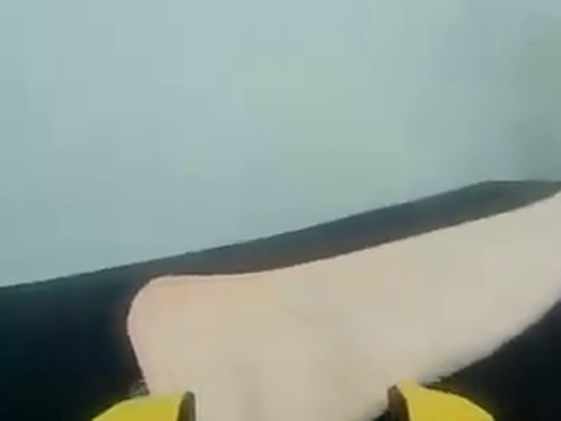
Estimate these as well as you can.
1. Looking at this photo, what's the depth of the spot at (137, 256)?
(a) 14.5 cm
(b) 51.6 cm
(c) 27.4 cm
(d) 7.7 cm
b
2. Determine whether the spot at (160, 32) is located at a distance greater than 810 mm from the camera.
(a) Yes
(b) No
b
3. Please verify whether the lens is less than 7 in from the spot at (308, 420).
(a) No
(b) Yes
b
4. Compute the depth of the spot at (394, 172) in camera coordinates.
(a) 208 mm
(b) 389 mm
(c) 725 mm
c
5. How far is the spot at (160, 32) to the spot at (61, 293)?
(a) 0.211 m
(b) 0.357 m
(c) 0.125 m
b
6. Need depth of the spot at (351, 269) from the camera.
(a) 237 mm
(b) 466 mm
a
